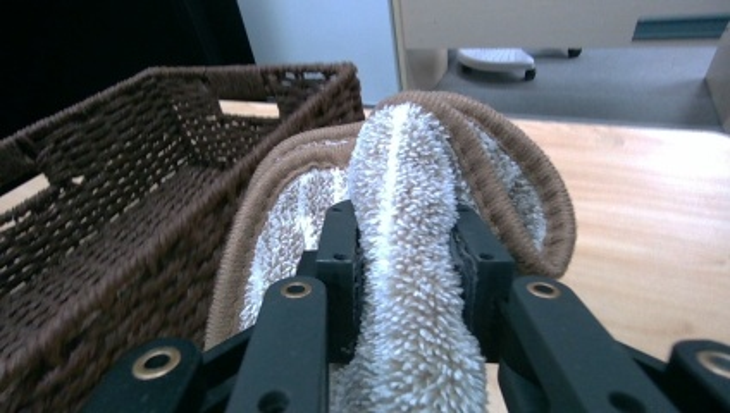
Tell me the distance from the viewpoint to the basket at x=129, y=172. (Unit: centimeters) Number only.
38.6

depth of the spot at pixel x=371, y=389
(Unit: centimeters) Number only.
7.2

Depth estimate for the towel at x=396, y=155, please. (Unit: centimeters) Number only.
10.1

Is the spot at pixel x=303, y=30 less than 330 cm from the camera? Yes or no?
Yes

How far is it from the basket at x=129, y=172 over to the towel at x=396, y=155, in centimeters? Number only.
38.1

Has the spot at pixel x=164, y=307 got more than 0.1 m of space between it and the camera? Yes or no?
Yes

